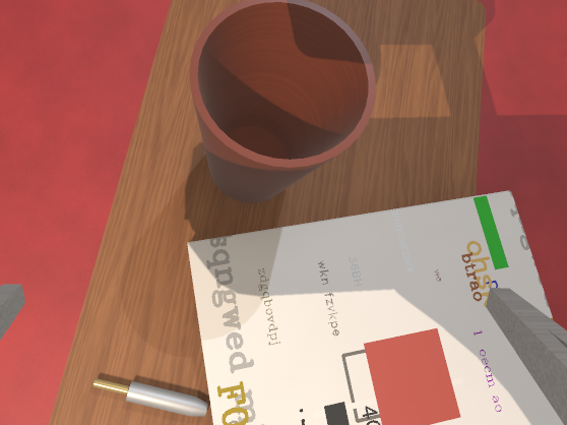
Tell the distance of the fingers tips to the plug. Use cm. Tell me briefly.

About 15.1 cm from the plug.

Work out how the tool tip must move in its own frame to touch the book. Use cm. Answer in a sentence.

It's 6.2 cm right, 9.4 cm down and 11.2 cm forward.

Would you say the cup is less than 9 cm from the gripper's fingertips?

No.

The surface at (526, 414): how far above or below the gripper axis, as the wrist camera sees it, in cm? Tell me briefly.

Looks like 13.8 cm down.

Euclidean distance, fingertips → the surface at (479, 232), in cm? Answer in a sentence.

I estimate 20.6 cm.

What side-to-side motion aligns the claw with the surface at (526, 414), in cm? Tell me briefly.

14.3 cm right to line up with the surface at (526, 414).

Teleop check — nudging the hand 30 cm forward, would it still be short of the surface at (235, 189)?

No.

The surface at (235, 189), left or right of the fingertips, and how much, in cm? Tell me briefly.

Estimate: 1.0 cm left.

